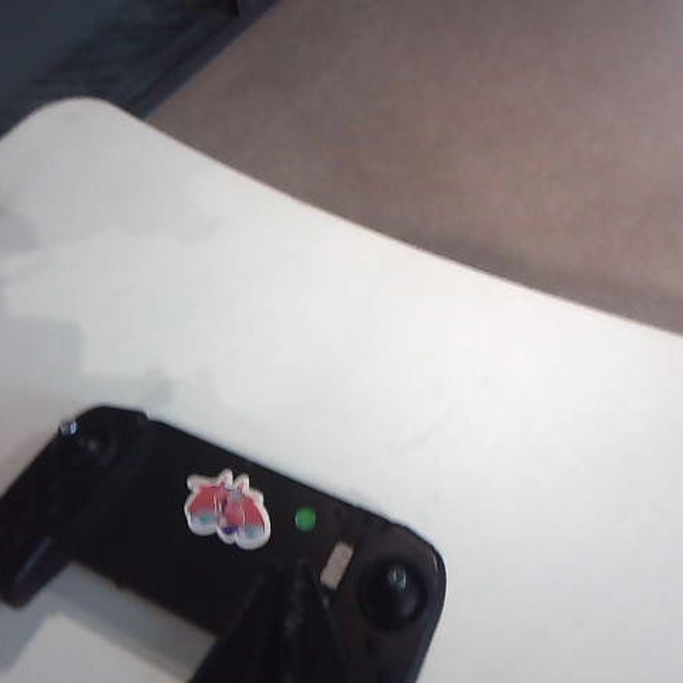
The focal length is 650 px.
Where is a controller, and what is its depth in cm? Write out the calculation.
Pixel: (326, 569)
Edge pixels: (13, 482), (425, 655)
Size in the image = sqrt((425 - 13)^2 + (655 - 482)^2) = 447 px
Real size: about 21.2 cm
Depth = focal length * real size / size in the image = 650 * 21.2 / 447 = 30.8 cm
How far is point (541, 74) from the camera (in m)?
1.818
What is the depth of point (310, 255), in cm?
44.3
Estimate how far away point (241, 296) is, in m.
0.427
